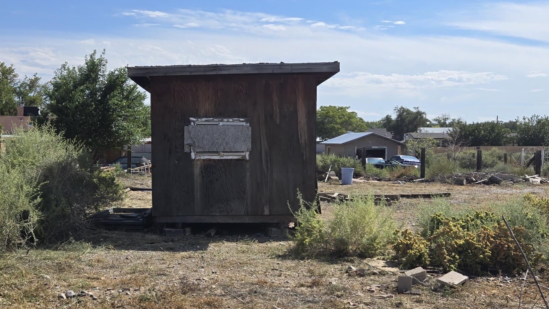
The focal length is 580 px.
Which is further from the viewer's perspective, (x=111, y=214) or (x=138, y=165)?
(x=138, y=165)

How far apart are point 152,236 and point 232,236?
136 cm

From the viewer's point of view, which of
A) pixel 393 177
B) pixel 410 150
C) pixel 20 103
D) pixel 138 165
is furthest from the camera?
pixel 20 103

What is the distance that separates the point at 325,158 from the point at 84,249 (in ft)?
67.1

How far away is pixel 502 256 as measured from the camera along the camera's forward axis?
7.00 m

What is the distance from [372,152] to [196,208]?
3675 cm

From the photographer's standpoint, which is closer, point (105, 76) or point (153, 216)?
point (153, 216)

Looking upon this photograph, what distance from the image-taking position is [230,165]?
9697 millimetres

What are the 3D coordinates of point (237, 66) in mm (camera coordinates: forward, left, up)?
(9429, 611, 1433)

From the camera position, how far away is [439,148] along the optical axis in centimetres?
3534

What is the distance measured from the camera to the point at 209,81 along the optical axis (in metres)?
9.71

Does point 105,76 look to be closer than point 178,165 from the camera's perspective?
No

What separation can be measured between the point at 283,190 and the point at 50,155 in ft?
12.8

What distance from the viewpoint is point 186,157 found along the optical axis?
970cm

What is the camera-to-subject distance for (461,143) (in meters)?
45.4

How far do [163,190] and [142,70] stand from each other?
6.64 ft

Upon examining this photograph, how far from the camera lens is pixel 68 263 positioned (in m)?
7.05

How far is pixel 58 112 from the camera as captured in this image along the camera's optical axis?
2059 cm

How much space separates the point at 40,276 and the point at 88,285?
72 centimetres

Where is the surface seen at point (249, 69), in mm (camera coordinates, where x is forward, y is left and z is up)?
(9400, 413, 1373)

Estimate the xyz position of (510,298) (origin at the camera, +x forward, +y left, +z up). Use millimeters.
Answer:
(5813, -2383, -1461)

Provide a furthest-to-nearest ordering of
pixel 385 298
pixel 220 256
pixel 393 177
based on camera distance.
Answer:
pixel 393 177
pixel 220 256
pixel 385 298

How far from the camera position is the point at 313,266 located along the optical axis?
7274mm
